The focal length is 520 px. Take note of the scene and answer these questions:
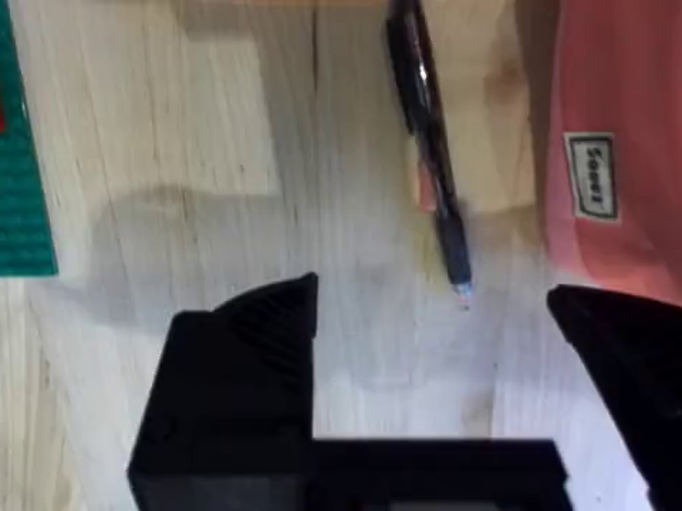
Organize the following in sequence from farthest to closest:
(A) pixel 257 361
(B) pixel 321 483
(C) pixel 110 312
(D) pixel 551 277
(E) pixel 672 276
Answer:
(D) pixel 551 277
(C) pixel 110 312
(E) pixel 672 276
(A) pixel 257 361
(B) pixel 321 483

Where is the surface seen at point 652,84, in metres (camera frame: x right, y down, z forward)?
(0.095, -0.052, 0.164)

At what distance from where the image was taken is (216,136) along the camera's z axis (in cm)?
21.9

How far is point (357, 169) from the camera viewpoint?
232mm

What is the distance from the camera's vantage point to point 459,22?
0.709 ft

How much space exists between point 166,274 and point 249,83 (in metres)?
0.094

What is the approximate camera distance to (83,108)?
0.207 m

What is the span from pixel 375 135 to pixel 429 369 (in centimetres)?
12.7

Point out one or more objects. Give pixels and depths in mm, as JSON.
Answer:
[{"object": "bag", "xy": [637, 142], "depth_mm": 181}]

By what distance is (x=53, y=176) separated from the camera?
0.706ft

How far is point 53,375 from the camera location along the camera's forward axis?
0.815 ft

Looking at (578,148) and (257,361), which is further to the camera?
(578,148)

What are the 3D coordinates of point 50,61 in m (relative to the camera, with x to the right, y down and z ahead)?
(-0.115, -0.076, 0.200)

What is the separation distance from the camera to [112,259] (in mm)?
231

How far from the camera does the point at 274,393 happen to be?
125 millimetres

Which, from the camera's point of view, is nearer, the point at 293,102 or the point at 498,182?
the point at 293,102

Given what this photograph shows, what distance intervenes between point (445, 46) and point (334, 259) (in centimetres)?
10.4

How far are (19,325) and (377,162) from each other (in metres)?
0.183
